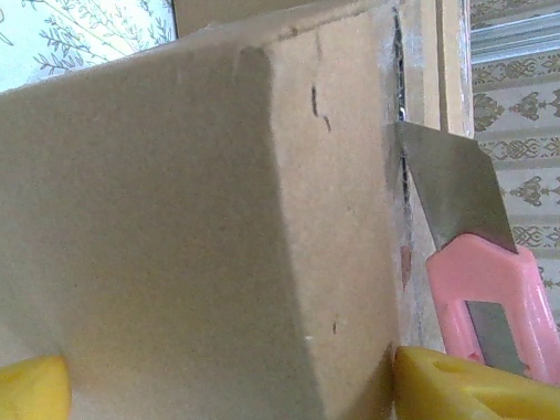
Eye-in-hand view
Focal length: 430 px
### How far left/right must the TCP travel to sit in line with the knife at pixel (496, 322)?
Approximately 6.5 cm right.

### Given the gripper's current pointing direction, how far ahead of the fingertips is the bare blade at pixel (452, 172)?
The bare blade at pixel (452, 172) is 2.3 cm ahead.

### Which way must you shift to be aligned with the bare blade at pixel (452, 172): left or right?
I'm going with right.

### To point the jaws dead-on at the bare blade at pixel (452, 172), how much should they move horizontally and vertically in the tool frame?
To line the gripper up with the bare blade at pixel (452, 172) in its own frame, it should move 5.2 cm right and 3.8 cm up.

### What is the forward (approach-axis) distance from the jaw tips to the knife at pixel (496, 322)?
I'd say 1.1 cm.

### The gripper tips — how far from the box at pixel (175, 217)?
4.7 cm in a straight line.

